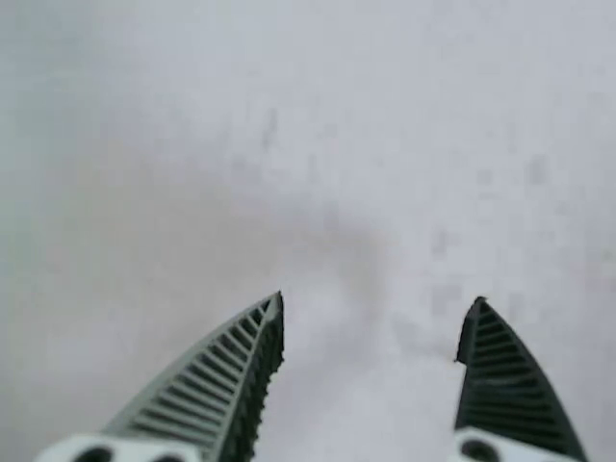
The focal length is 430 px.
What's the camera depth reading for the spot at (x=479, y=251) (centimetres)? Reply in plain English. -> From where the picture was taken, the spot at (x=479, y=251) is about 15.1 centimeters away.
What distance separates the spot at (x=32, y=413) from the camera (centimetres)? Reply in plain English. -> The range from the camera to the spot at (x=32, y=413) is 15.5 centimeters.
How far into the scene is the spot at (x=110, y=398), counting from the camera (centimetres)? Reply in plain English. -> Relative to the camera, the spot at (x=110, y=398) sits at a depth of 15.5 centimeters.
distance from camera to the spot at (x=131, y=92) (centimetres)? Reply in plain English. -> Looking through the camera, the spot at (x=131, y=92) is about 15.3 centimeters away.
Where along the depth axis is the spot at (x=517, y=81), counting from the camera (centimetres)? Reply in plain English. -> In this image, the depth of the spot at (x=517, y=81) is roughly 15.1 centimeters.
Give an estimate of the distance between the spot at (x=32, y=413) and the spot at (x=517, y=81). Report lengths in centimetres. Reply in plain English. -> The distance of the spot at (x=32, y=413) from the spot at (x=517, y=81) is about 20.7 centimeters.
